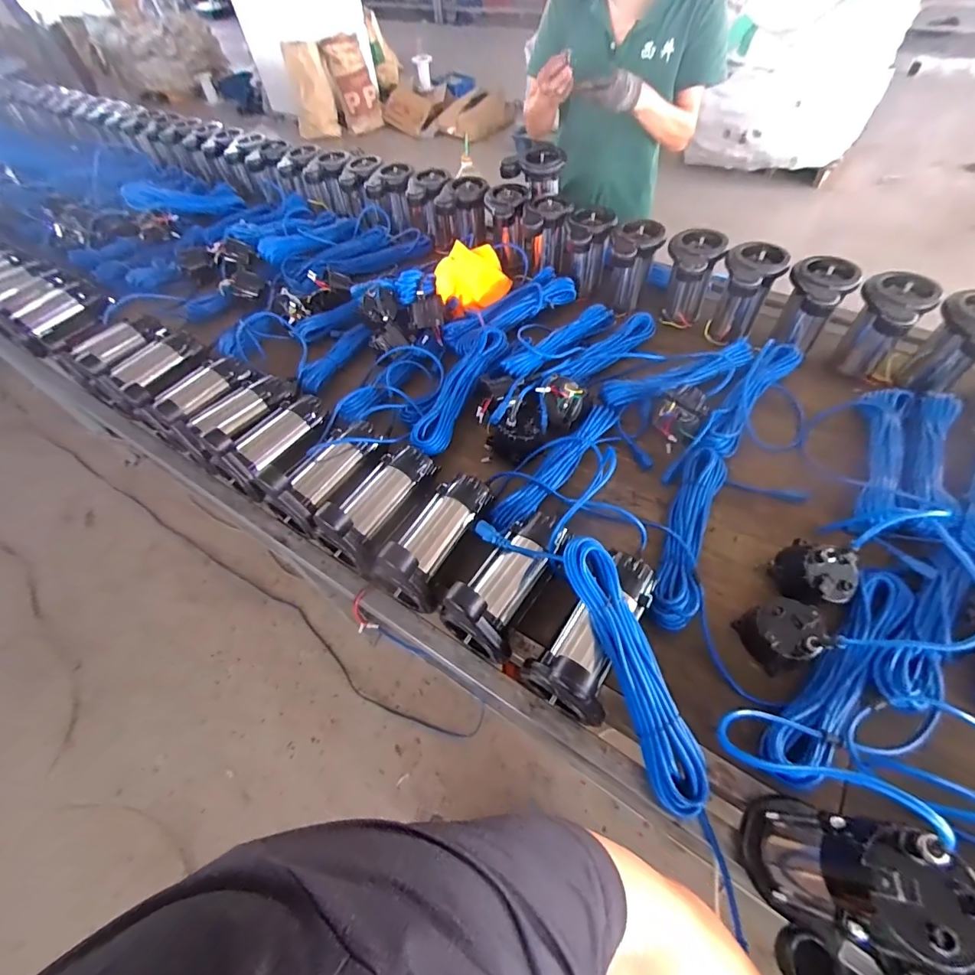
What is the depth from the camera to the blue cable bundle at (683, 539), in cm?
76.8
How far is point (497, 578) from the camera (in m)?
0.646
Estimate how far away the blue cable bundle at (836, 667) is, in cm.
63.5
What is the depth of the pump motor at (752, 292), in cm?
101.3
